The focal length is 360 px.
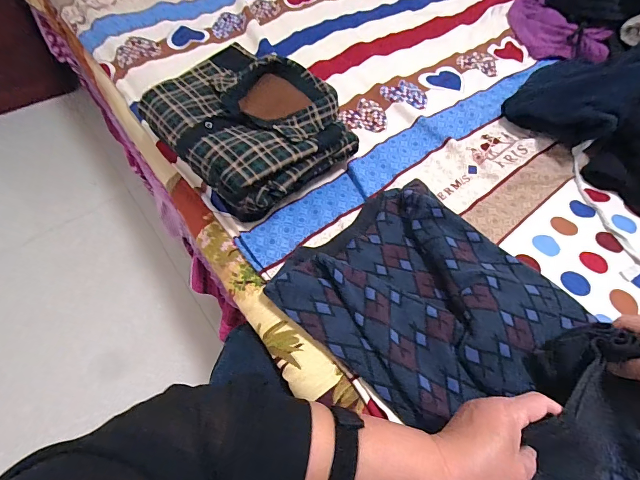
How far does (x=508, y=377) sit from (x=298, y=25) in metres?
0.867

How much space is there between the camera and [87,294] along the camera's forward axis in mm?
1014

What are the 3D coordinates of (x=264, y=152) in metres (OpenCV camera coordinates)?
(-0.079, -0.125, 0.509)

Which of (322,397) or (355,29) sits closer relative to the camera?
(322,397)

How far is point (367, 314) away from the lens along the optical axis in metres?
0.451

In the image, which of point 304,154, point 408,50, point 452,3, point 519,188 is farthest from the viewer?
point 452,3

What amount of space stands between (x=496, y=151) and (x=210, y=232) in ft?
1.797

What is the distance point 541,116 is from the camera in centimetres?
65.4

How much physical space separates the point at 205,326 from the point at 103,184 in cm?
68.8

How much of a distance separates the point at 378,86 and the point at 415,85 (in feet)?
0.286

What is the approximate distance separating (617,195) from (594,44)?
444 mm

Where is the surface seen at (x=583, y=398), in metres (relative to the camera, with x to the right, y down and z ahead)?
(0.251, 0.151, 0.341)

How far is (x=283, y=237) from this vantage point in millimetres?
552

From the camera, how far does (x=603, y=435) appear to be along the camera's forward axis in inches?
13.40

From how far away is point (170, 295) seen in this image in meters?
1.053

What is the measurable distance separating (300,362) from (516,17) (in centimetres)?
102.6

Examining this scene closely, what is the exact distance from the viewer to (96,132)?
131.8cm

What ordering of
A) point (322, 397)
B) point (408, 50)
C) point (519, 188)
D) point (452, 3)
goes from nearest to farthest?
point (322, 397) < point (519, 188) < point (408, 50) < point (452, 3)

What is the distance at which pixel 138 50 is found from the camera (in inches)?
30.46

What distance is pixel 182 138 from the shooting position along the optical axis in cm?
55.2

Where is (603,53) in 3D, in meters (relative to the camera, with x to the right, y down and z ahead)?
(0.657, -0.431, 0.830)

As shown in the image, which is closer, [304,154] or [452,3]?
[304,154]

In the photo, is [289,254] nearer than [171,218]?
Yes
